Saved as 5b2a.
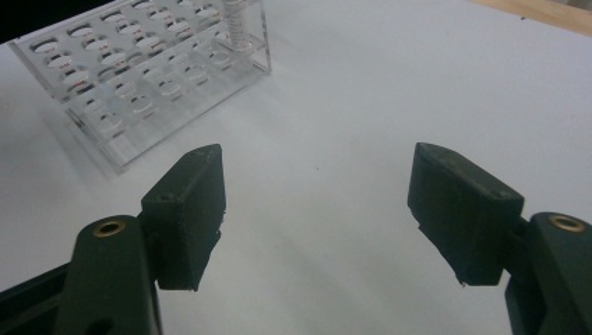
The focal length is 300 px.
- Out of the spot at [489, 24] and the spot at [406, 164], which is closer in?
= spot at [406, 164]
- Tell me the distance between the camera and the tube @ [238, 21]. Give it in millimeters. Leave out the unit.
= 230
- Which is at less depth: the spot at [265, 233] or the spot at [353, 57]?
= spot at [265, 233]
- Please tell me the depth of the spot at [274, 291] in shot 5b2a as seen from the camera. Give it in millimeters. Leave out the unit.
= 167
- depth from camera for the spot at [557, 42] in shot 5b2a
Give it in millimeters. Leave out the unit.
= 282
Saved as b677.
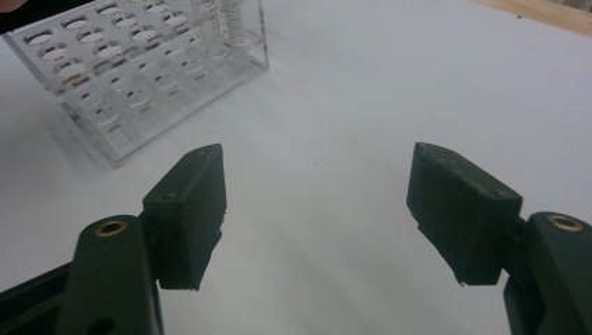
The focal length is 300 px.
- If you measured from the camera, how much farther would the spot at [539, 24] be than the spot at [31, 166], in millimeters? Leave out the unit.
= 80
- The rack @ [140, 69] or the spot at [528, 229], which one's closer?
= spot at [528, 229]
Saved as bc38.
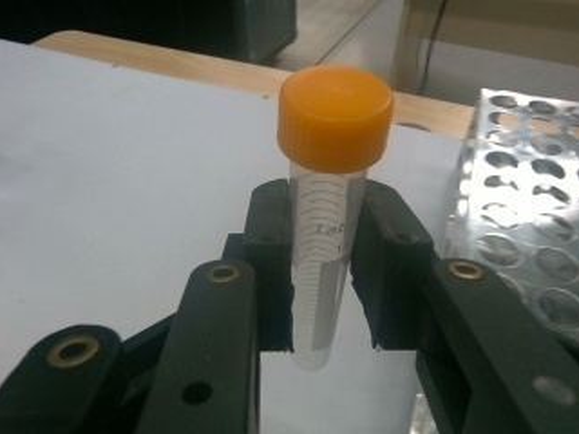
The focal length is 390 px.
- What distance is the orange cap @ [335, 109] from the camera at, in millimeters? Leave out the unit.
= 58
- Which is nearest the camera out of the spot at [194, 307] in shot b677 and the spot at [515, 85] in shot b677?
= spot at [194, 307] in shot b677
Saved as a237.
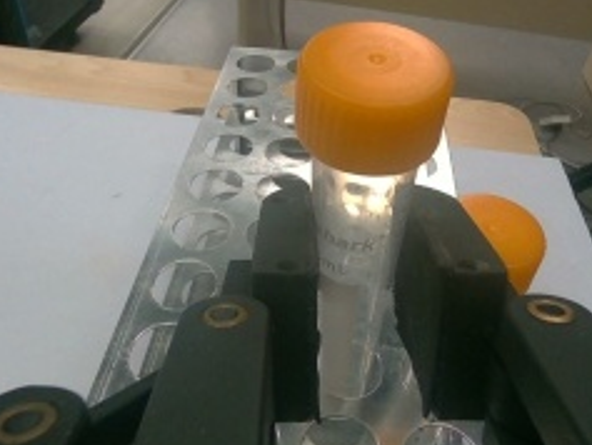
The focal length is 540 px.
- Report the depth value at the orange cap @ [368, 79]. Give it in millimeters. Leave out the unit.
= 62
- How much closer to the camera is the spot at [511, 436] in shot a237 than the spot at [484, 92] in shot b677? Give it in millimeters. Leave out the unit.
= 176
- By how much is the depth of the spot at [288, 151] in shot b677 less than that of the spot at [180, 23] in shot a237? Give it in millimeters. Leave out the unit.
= 1856
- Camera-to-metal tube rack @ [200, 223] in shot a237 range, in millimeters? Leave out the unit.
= 178
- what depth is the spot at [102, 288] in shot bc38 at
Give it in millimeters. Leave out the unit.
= 249
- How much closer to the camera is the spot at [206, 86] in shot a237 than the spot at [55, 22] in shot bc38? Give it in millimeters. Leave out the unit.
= 814
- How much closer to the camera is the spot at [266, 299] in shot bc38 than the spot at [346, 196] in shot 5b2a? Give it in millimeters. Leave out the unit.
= 121
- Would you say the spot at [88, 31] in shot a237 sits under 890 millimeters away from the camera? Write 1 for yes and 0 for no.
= 0
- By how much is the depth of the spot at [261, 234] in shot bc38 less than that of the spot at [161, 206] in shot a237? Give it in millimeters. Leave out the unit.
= 213
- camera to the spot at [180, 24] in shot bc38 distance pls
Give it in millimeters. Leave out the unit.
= 1423
